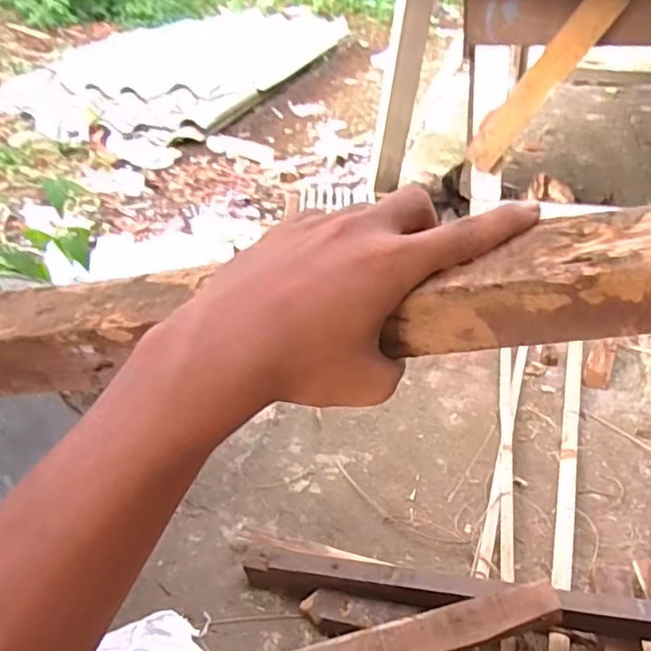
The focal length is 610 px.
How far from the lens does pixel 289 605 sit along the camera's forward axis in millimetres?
974

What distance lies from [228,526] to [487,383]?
2.242ft

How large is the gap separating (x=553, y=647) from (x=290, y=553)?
456mm

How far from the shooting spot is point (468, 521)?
3.515ft

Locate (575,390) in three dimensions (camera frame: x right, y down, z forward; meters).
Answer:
(0.593, 0.155, 1.360)

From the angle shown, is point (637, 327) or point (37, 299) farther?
point (37, 299)

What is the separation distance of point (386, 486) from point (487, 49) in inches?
53.35

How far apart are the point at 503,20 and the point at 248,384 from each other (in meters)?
1.869

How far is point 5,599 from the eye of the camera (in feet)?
0.743

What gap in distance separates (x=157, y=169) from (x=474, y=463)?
1.979m

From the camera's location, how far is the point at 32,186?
96.55 inches

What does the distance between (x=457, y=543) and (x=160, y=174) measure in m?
2.073

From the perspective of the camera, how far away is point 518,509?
108.7 cm

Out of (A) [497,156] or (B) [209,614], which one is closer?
(B) [209,614]

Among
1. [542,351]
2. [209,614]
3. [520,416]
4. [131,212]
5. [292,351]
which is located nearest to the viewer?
[292,351]

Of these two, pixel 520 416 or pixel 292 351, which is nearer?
pixel 292 351

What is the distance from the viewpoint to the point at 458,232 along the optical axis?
0.282 meters

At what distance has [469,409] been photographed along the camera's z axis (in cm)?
136.6

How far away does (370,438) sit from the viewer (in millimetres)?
1314

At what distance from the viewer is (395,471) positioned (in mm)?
1217

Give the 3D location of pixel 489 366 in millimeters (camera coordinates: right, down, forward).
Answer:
(411, 108, 1471)

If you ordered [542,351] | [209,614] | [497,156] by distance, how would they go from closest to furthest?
1. [209,614]
2. [542,351]
3. [497,156]

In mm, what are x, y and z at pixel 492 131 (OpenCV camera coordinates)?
(530, -572, 1968)
